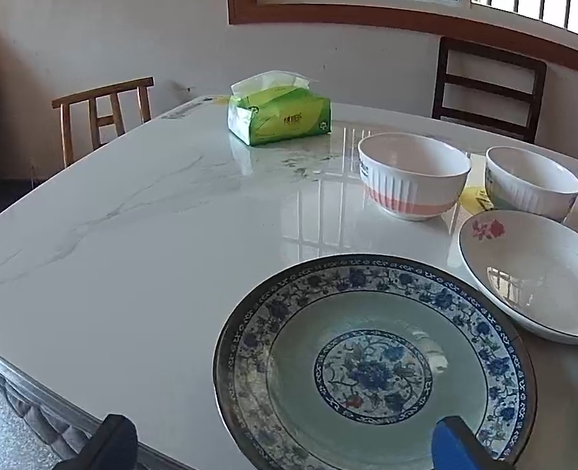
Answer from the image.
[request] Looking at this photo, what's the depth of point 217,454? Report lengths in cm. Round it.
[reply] around 19 cm
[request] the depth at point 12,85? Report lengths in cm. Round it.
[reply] around 164 cm
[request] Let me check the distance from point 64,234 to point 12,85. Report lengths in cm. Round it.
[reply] around 192 cm
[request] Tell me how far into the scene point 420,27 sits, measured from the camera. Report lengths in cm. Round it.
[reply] around 104 cm
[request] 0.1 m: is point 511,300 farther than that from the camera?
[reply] yes
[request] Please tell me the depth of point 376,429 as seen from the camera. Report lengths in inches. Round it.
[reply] around 8 in
